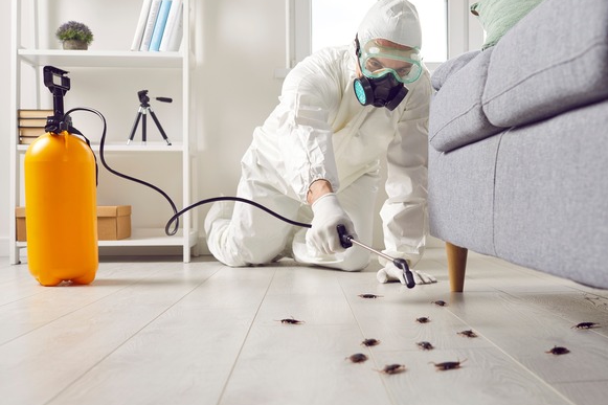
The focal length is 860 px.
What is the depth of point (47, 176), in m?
2.20
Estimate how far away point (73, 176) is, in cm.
222.1
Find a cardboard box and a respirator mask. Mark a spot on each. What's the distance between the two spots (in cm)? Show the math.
Cardboard box: at (105, 223), depth: about 284.6 cm
Respirator mask: at (385, 72), depth: about 228.5 cm
Gap in the image plane: about 102.9 cm
Depth gap = 284.6 - 228.5 = 56.1 cm
Total distance = sqrt(gap in the image plane^2 + depth gap^2) = sqrt(102.9^2 + 56.1^2) = 117.2 cm
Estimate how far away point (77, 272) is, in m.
2.22
